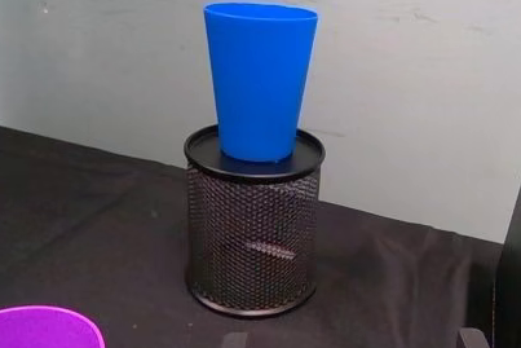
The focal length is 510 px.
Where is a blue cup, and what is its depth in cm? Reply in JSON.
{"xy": [260, 43], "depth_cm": 25.4}
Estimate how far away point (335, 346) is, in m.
0.295
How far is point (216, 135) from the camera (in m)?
0.325
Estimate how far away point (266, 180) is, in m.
0.269
